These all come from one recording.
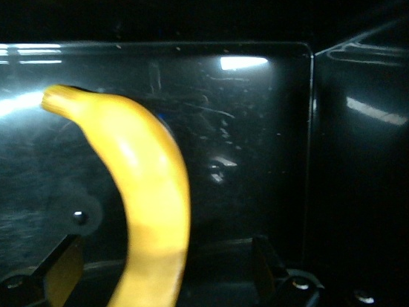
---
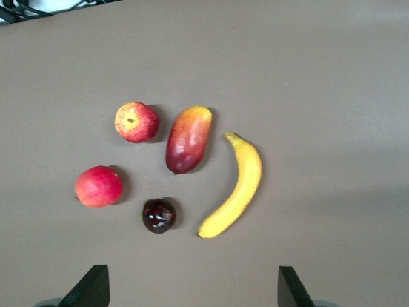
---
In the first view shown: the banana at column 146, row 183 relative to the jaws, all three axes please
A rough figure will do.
Move the gripper 1 centimetre left, 4 centimetres up and 2 centimetres back.
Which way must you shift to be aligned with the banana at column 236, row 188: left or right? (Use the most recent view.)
Right, judging by the image.
